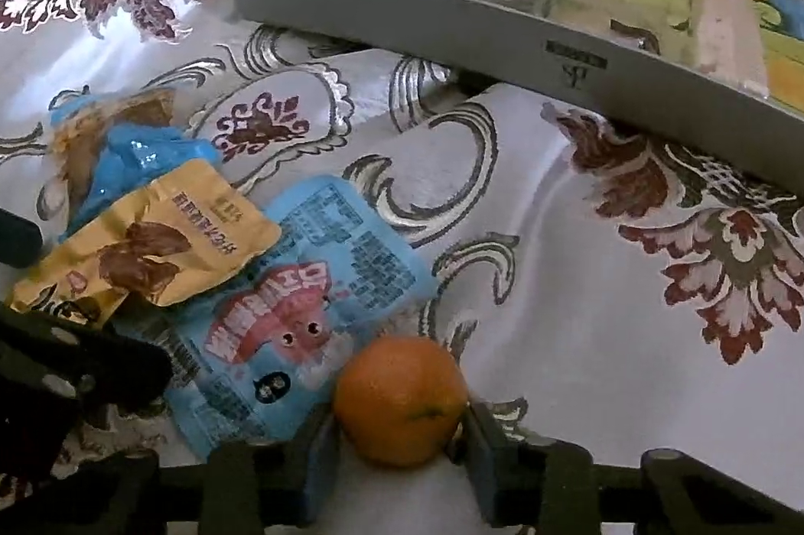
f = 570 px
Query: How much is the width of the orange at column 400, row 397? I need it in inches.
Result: 1.4 inches.
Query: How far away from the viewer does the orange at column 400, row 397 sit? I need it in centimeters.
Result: 14.4 centimeters.
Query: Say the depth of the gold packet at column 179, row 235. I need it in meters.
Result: 0.182 meters.
